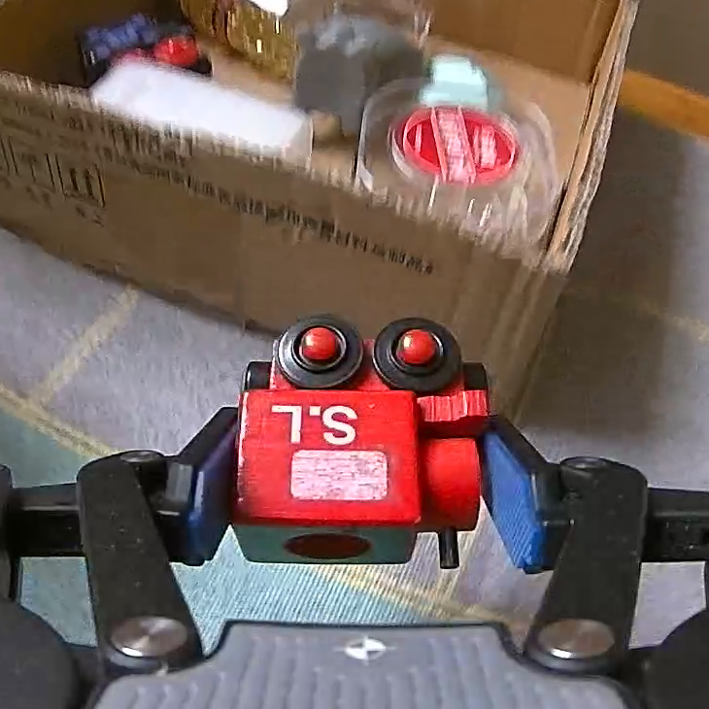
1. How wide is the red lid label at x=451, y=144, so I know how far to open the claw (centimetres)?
It's about 4.6 centimetres across.
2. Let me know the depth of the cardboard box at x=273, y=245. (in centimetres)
Depth: 22.3 centimetres.
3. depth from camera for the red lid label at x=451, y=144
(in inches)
Approximately 10.2 inches.
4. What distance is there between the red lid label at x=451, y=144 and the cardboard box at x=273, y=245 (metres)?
Roughly 0.079 metres in a straight line.
